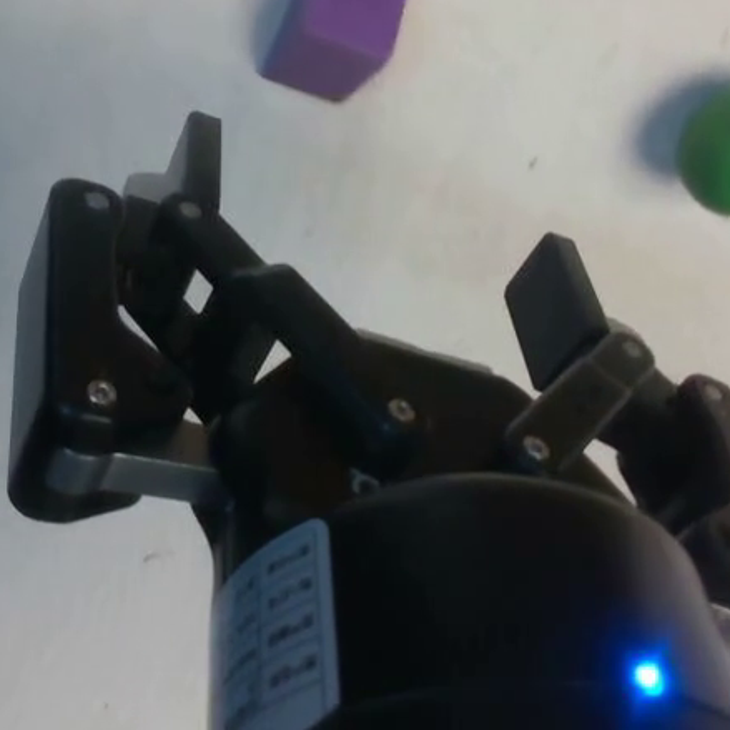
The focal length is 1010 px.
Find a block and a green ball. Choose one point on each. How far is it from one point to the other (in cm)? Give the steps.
Block: pixel (335, 40), depth ~ 29.1 cm
Green ball: pixel (715, 152), depth ~ 32.0 cm
Gap across the image ~ 12.5 cm
Depth gap = 32.0 - 29.1 = 2.9 cm
Distance = sqrt(gap across the image**2 + depth gap**2) = sqrt(12.5**2 + 2.9**2) = 12.8 cm
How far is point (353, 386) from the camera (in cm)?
14.5
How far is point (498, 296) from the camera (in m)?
0.38
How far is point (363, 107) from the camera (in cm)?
33.3
